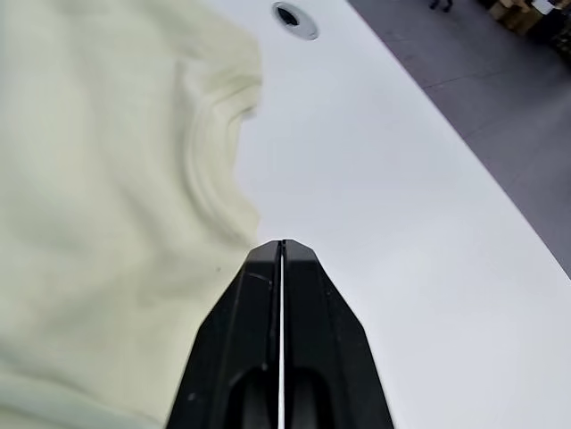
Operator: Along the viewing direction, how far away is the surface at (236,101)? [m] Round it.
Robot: 0.23m
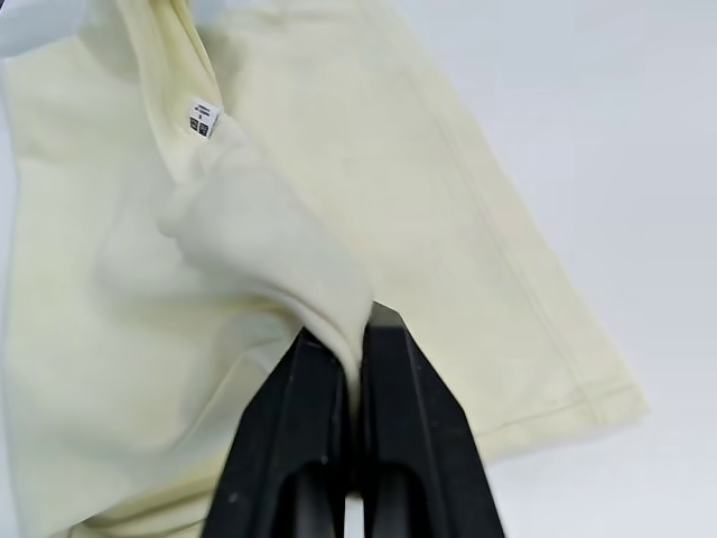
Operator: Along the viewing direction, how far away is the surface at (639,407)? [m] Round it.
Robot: 0.14m
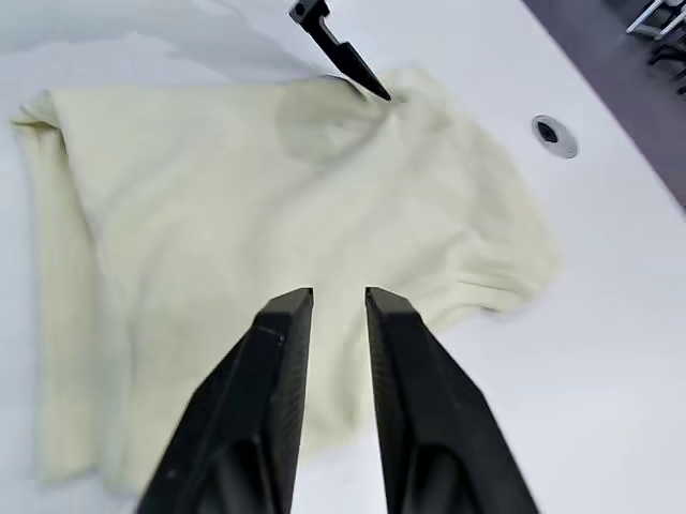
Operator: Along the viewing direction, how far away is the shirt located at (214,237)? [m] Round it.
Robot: 0.20m
